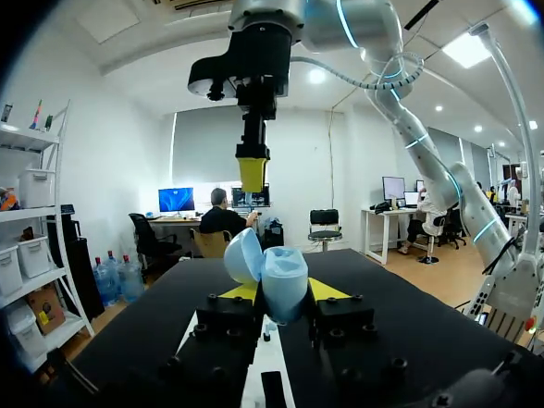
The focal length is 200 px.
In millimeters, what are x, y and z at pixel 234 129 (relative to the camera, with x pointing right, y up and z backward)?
(-597, 1171, -2864)

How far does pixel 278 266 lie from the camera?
0.327ft

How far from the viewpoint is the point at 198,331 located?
0.06 meters

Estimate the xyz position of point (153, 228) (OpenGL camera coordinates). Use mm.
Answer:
(-1831, -374, -2579)

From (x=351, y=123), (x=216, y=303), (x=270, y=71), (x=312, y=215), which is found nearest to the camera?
(x=216, y=303)

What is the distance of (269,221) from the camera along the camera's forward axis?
280.5 centimetres

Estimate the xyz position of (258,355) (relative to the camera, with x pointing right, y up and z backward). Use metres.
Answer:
(-0.023, -0.213, -0.213)

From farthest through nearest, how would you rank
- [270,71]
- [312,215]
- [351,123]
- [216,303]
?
1. [351,123]
2. [312,215]
3. [270,71]
4. [216,303]

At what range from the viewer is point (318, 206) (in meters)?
2.90

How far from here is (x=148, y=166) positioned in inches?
100.70

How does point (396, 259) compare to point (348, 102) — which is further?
point (348, 102)

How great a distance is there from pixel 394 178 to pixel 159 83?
3521 mm

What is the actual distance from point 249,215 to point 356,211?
5.271 feet

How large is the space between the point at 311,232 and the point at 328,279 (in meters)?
1.61

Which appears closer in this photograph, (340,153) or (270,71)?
(270,71)

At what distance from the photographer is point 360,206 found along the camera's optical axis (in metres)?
2.68

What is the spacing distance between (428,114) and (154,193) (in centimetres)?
496.1

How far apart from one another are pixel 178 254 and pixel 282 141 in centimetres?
234.0

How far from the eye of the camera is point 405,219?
8.979ft

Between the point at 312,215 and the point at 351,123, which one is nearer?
the point at 312,215

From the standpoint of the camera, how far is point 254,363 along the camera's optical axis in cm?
19.8

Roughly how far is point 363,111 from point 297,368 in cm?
340.9

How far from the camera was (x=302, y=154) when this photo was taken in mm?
2894
